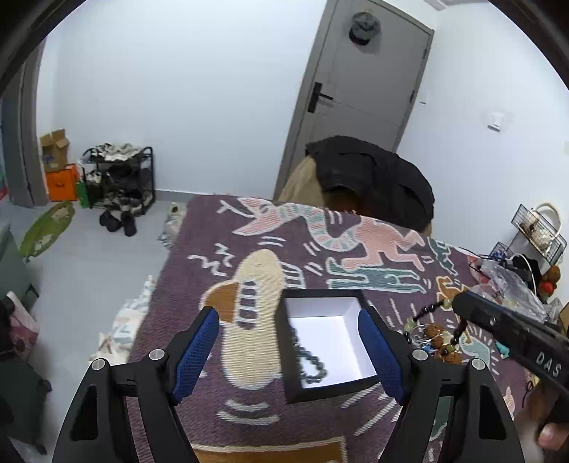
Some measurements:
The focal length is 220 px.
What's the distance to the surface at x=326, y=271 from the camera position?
About 36.4 centimeters.

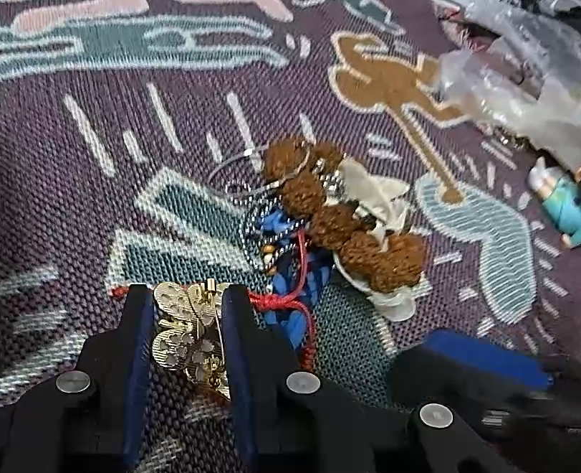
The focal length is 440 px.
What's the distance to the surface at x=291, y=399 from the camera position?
About 8.0 centimeters.

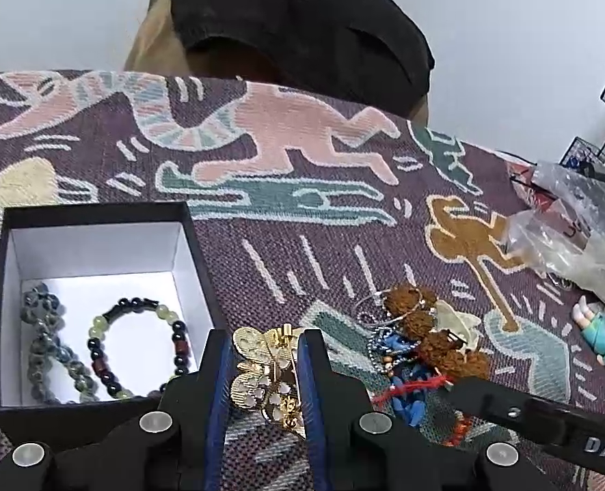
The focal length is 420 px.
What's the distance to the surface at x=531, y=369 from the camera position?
About 31.1 centimeters.

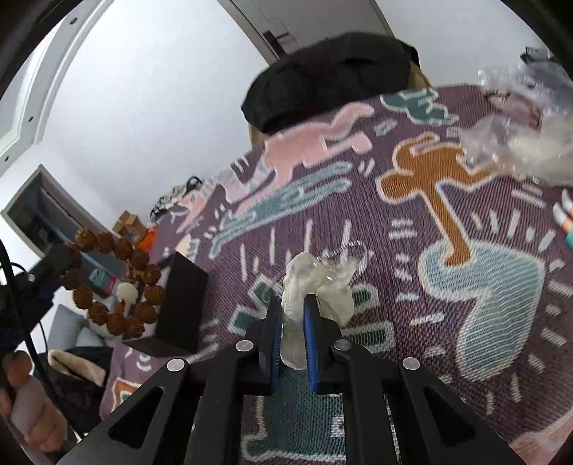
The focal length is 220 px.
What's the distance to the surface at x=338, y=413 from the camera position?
About 11.2 centimeters.

